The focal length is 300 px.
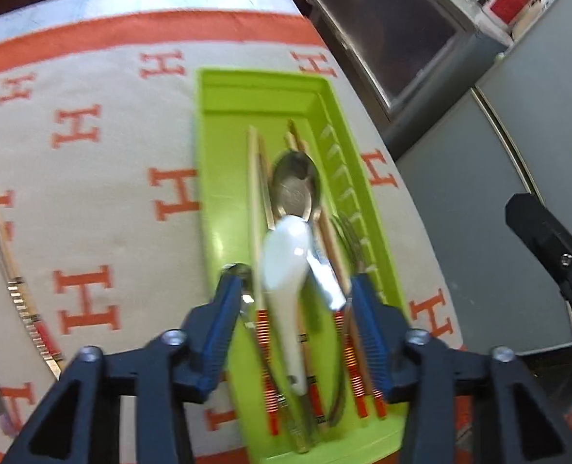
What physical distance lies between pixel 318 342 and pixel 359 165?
0.428 ft

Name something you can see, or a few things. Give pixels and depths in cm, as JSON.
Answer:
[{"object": "lime-green plastic utensil tray", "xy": [218, 165], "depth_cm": 22.4}, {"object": "orange-and-cream patterned cloth", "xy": [110, 205], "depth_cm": 19.1}, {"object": "steel spoon", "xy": [296, 185], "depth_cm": 20.7}, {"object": "white ceramic soup spoon", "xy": [287, 262], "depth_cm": 18.6}]

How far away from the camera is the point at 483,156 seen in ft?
1.560

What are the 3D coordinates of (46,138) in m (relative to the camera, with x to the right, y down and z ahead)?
(-0.209, -0.073, 0.187)

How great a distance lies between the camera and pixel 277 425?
6.64 inches

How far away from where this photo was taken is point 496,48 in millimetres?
408

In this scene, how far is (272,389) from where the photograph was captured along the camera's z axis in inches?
6.98

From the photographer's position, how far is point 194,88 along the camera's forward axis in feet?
0.810

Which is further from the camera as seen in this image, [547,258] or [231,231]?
[231,231]

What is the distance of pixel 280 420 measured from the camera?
170mm

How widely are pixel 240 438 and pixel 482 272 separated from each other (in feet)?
1.858

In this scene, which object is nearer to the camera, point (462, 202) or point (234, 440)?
point (234, 440)

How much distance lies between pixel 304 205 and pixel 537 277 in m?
0.498

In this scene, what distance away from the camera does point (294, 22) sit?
13.09 inches

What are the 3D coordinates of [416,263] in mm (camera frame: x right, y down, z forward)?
(116, 31, 248)

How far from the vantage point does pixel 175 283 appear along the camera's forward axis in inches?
7.42

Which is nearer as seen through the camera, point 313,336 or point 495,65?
point 313,336

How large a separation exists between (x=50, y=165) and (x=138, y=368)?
21.0cm
